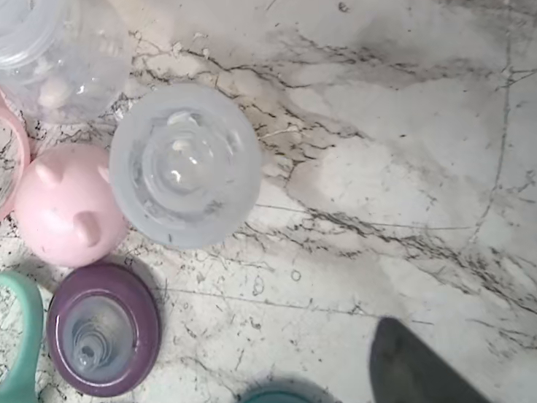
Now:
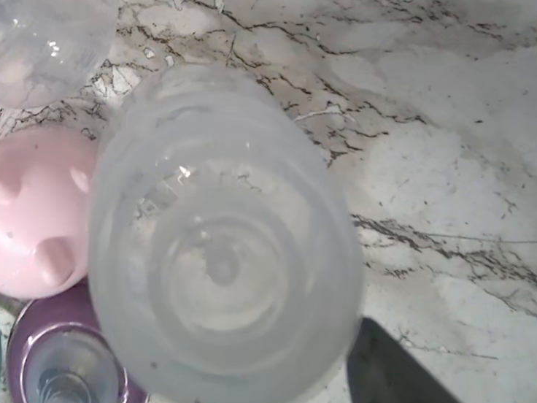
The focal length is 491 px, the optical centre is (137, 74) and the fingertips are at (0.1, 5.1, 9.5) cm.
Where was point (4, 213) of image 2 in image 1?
[51, 194]
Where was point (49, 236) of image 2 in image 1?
[83, 210]
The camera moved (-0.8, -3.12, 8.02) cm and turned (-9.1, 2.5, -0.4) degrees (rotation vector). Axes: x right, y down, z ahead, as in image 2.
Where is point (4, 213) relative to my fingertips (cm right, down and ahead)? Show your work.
Match in image 1: (51, 194)
Lens distortion: small
With the camera's turn undone = (51, 194) rotated by (9.1, -2.5, 0.4) degrees = (31, 114)
Shift in y = 114 - 213 = -99 px
Pixels from centre = 114 - 74 = 40 px
Depth = (focal length * move down - pixels from centre * move ahead) / shift = (491 * (-3.12) - 40 * 8.02) / (-99) = (-1531.92 - 320.8) / (-99) = -1852.72 / (-99) = 18.7 cm
Right of the camera: about -5.1 cm
Down from the camera: about 5.0 cm
Offset = (right, down, depth) - fingertips = (-5.1, 5.0, 18.7) - (0.1, 5.1, 9.5) = (-5.2, -0.1, 9.2) cm
Between the fingers? no
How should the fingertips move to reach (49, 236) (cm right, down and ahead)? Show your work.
Match in image 1: (83, 210)
Lens distortion: small
With the camera's turn undone = (83, 210) rotated by (9.1, -2.5, 0.4) degrees = (62, 129)
Shift in y = 129 - 236 = -107 px
Pixels from centre = 129 - 74 = 55 px
Depth = (focal length * move down - pixels from centre * move ahead) / shift = (491 * (-3.12) - 55 * 8.02) / (-107) = (-1531.92 - 441.1) / (-107) = -1973.02 / (-107) = 18.4 cm
Right of the camera: about -3.3 cm
Down from the camera: about 5.7 cm
Offset = (right, down, depth) - fingertips = (-3.3, 5.7, 18.4) - (0.1, 5.1, 9.5) = (-3.4, 0.6, 8.9) cm
Between the fingers? no
